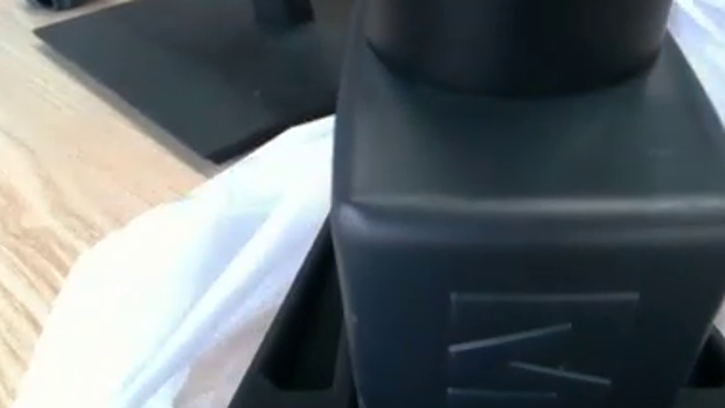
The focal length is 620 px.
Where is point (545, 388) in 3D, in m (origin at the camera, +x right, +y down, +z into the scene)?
(0.019, 0.020, 0.063)

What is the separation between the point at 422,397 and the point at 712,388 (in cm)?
4.2

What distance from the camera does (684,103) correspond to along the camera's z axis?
58 millimetres

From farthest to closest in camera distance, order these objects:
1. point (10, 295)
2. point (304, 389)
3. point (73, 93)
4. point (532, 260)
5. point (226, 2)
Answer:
point (226, 2) > point (73, 93) > point (10, 295) > point (304, 389) > point (532, 260)

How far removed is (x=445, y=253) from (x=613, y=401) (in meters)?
0.03

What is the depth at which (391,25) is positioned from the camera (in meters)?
0.06

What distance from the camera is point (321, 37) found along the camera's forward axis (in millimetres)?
396

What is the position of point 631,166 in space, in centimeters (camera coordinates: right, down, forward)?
(2.4, -0.3, 5.2)

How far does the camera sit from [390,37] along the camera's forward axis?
61 millimetres

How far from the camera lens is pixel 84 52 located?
0.41 m

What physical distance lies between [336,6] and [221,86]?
11.8cm

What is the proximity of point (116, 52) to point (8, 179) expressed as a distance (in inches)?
4.91

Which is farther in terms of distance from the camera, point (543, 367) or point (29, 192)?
point (29, 192)

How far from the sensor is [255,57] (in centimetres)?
38.2

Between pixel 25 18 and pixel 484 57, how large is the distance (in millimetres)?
520

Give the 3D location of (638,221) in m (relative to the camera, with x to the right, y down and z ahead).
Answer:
(0.023, 0.001, 0.049)

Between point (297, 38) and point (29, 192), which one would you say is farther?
point (297, 38)

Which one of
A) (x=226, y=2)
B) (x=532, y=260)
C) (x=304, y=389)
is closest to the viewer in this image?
(x=532, y=260)

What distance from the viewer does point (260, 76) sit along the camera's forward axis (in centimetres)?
36.1

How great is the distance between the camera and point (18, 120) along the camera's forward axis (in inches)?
14.19

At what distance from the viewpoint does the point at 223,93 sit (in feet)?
1.15

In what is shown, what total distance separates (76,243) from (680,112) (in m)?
0.26

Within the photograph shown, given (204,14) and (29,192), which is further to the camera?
(204,14)
